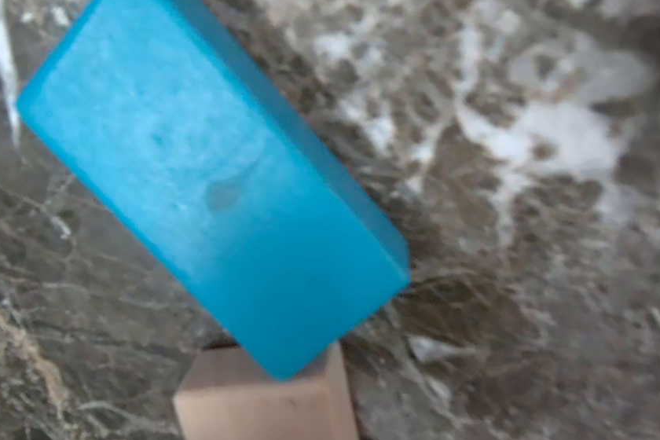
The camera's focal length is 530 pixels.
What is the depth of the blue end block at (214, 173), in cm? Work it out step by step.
Real span ≈ 5.9 cm
Edges: (78, 20), (351, 327)
Span in pixels = √((351 - 78)² + (327 - 20)²) = 411 px
Distance from the camera = focal length · real span / span in pixels = 530 · 5.9 / 411 = 7.6 cm
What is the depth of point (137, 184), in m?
0.082
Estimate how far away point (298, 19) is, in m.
0.086
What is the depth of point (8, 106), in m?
0.097
